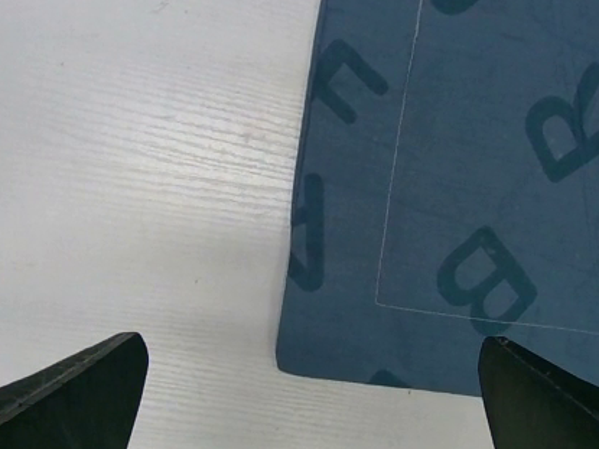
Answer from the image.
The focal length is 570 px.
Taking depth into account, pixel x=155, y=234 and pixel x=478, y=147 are 0.180 meters apart.
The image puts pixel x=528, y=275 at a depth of 0.313 meters.
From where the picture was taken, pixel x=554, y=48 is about 0.312 meters away.
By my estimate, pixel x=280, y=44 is 0.303 meters from the camera.
